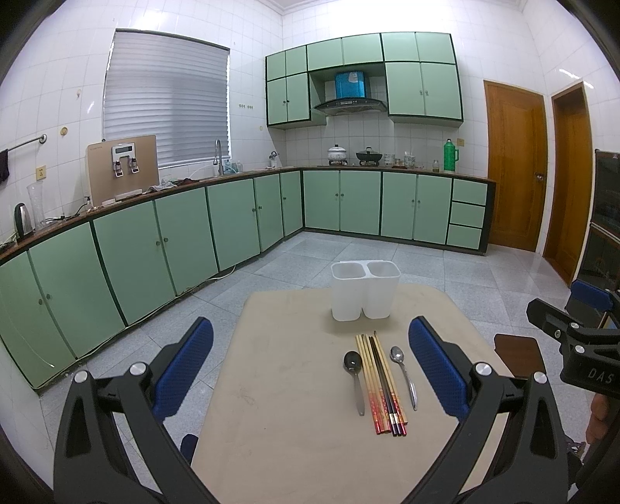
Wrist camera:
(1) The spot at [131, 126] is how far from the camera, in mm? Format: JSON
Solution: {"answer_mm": 1282}
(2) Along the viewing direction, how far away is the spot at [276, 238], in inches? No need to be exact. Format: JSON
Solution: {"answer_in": 94}
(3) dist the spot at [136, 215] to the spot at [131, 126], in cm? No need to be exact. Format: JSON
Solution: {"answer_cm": 90}
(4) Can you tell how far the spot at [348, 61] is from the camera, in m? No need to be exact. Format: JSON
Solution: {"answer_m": 1.96}
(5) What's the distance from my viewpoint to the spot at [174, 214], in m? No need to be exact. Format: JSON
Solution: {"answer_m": 1.35}
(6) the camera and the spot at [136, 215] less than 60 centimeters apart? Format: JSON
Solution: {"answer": false}
